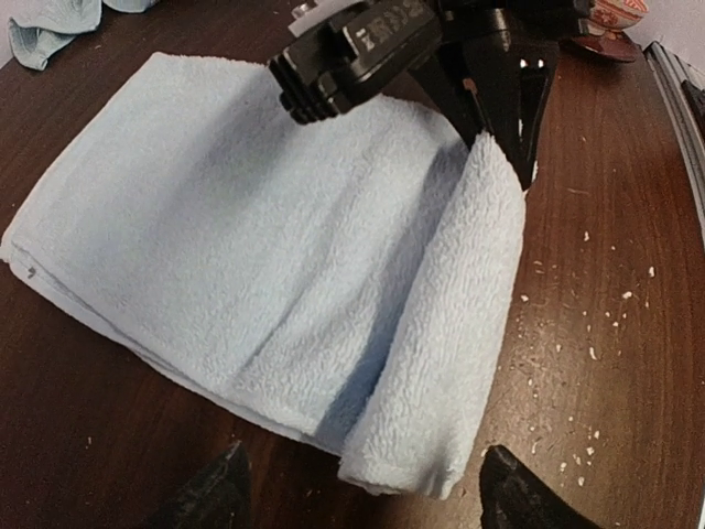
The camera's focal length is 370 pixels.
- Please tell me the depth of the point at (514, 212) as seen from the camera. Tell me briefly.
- From where the picture was taken, the point at (514, 212) is about 14.8 centimeters away.
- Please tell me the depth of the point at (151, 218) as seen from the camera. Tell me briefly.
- From where the picture was taken, the point at (151, 218) is about 15.3 centimeters away.
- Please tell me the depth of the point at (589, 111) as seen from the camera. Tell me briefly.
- From where the picture was taken, the point at (589, 111) is about 23.8 centimeters away.
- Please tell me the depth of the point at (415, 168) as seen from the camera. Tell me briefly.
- From where the picture was taken, the point at (415, 168) is about 17.4 centimeters away.
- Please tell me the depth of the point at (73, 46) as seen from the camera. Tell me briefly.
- From where the picture was taken, the point at (73, 46) is about 24.0 centimeters away.
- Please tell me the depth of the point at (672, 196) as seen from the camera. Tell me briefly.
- From where the picture was taken, the point at (672, 196) is about 21.2 centimeters away.
